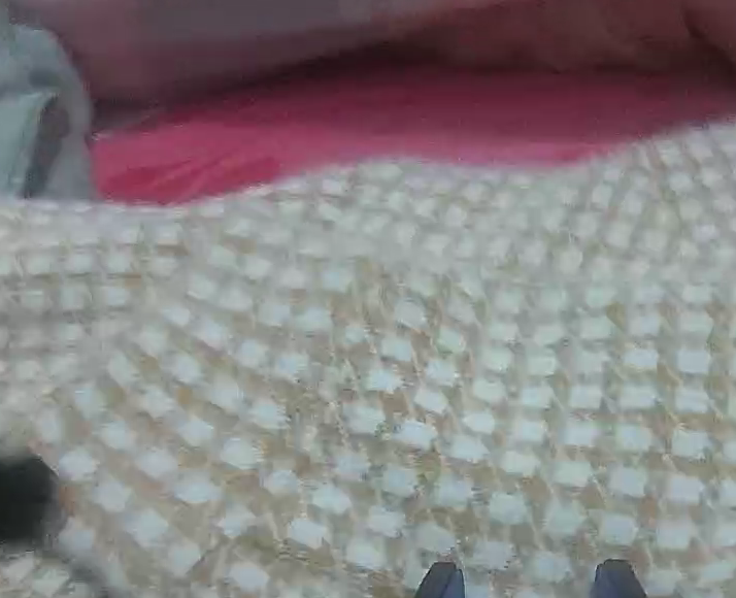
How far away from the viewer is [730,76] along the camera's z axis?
34.9 cm

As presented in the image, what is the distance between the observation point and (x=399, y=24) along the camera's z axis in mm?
360

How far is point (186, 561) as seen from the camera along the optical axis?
152 millimetres

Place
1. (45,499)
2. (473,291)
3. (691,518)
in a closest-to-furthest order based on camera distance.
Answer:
(691,518) < (45,499) < (473,291)

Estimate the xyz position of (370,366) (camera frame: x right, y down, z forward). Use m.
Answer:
(0.001, 0.016, 0.189)

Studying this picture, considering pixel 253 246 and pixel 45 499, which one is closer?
pixel 45 499

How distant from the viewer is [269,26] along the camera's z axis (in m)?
0.368

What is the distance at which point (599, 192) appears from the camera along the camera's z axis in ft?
0.780

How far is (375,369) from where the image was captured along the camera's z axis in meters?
0.188

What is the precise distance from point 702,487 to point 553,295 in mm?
72

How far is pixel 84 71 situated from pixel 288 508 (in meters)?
0.355

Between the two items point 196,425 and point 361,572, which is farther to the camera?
point 196,425

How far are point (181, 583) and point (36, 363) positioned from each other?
3.84 inches

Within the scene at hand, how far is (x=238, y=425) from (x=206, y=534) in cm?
3.1

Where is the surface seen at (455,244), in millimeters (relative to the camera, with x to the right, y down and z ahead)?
(25, -16, 225)

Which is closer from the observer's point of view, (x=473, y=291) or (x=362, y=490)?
(x=362, y=490)

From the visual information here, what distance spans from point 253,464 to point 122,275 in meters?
0.080

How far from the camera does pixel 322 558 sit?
5.81 inches

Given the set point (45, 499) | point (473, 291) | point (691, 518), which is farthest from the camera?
point (473, 291)

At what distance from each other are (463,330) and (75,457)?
10.3 cm

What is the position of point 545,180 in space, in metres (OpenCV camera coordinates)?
(0.057, -0.040, 0.248)

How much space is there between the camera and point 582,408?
0.167m

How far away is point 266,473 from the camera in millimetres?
167
